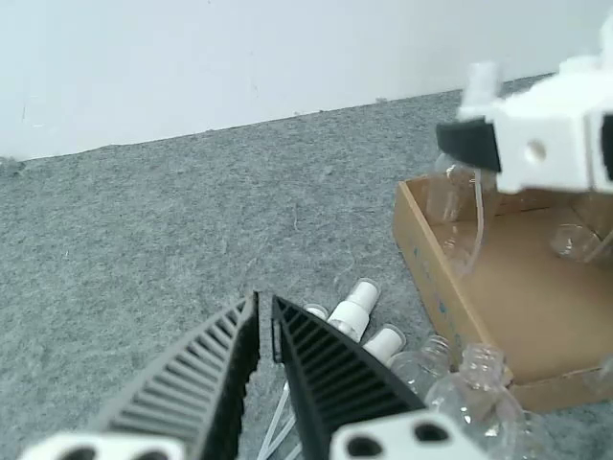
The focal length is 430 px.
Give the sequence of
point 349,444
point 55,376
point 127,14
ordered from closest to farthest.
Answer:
1. point 349,444
2. point 55,376
3. point 127,14

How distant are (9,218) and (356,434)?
0.39 metres

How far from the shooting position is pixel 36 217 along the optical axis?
0.36 meters

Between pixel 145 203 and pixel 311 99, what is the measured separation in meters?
0.20

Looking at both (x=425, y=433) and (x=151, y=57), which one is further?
(x=151, y=57)

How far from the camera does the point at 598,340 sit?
0.26m

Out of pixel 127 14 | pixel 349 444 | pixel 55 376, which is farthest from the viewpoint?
pixel 127 14

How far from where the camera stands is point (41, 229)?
13.73 inches

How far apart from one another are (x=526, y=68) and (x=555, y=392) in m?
0.38

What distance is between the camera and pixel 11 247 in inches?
13.34

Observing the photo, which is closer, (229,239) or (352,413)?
(352,413)

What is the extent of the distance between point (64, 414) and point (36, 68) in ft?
1.03

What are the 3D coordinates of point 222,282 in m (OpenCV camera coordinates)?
(-0.059, 0.035, 0.306)

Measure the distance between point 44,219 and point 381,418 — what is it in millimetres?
360

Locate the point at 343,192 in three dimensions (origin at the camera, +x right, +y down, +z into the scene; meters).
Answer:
(0.031, -0.034, 0.358)

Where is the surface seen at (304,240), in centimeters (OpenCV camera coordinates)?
(-0.1, 0.5, 32.8)

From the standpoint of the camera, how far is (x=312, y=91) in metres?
0.45

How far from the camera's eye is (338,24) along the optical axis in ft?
1.35

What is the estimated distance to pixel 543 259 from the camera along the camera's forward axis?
1.008 ft

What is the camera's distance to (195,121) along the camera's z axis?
0.45 metres

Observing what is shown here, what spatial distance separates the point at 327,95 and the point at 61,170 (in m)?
0.27

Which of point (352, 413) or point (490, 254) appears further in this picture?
point (490, 254)

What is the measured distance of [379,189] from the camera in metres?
0.36
